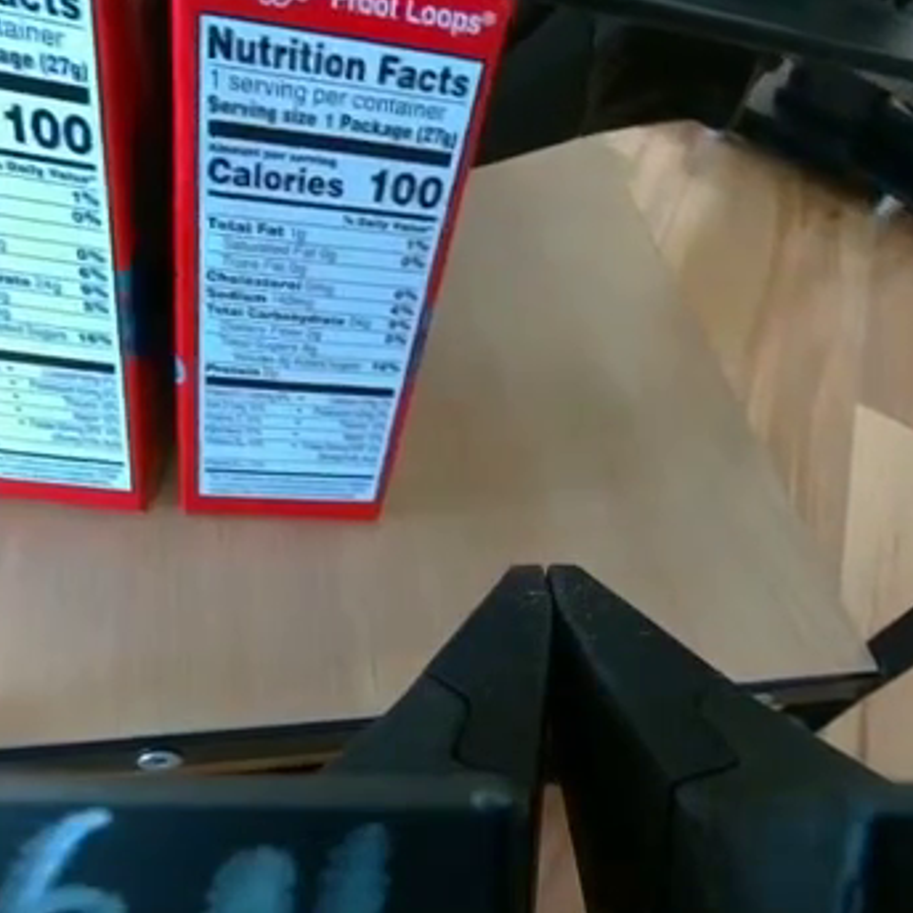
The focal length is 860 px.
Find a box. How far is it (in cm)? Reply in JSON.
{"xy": [338, 65], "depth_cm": 10.7}
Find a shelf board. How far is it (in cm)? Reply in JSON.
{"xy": [165, 622], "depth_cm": 16.5}
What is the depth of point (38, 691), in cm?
15.2
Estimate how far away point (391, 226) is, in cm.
12.6
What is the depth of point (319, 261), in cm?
13.0
